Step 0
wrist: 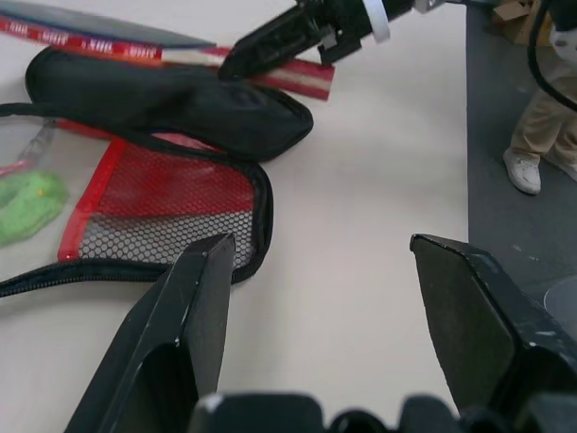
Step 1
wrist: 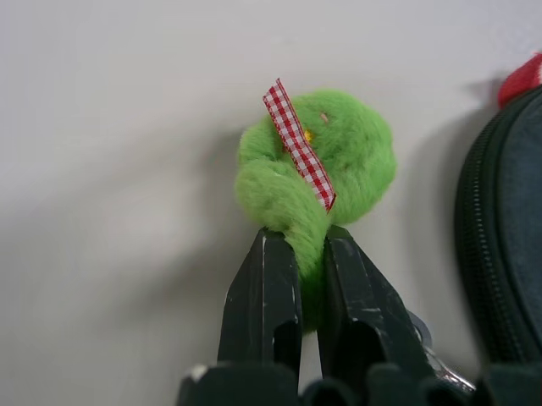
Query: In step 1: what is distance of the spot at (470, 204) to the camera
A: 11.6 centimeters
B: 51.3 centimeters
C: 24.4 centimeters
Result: A
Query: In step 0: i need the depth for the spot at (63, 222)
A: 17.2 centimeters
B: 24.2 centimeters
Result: B
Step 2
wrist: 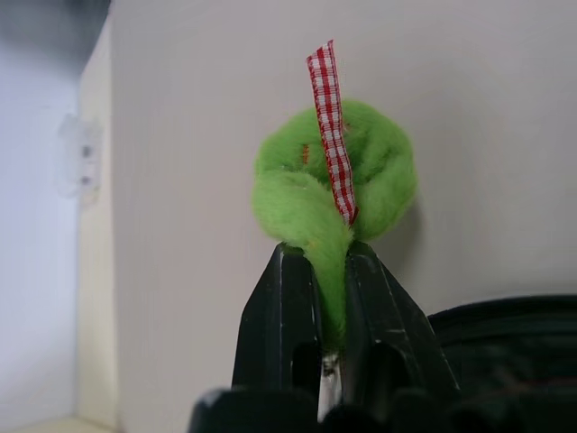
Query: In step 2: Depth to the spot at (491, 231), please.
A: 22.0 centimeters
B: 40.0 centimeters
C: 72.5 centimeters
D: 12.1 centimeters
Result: D
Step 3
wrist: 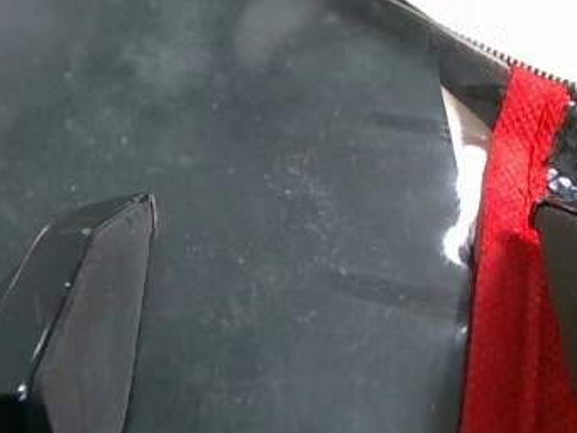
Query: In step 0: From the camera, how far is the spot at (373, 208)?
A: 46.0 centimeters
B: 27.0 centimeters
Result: B
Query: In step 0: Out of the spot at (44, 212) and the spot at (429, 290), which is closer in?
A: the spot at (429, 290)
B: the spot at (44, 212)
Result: A
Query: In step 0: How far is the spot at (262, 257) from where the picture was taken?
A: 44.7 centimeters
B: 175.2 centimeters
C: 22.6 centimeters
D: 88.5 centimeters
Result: C
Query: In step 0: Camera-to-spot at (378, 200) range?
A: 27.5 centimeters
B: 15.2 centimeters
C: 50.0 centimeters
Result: A
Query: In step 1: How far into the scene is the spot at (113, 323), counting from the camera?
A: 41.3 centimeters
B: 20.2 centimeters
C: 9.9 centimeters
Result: C
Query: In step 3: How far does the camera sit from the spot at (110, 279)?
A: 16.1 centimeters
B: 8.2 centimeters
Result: B
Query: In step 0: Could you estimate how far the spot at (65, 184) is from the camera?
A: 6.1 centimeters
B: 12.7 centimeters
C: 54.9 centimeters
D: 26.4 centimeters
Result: D
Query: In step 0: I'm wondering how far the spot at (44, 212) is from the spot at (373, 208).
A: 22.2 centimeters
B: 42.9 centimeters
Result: A
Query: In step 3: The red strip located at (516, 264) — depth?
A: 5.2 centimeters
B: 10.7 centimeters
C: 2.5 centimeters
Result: B
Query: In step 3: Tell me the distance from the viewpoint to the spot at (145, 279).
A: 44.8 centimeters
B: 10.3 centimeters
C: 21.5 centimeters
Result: B
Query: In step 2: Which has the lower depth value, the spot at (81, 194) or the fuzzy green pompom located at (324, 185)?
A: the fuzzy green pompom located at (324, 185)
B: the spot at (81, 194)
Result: A
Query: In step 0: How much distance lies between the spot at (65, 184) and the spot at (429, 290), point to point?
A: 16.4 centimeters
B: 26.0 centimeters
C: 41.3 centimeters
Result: B
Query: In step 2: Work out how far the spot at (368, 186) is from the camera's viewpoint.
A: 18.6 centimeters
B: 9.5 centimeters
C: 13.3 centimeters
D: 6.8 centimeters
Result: B
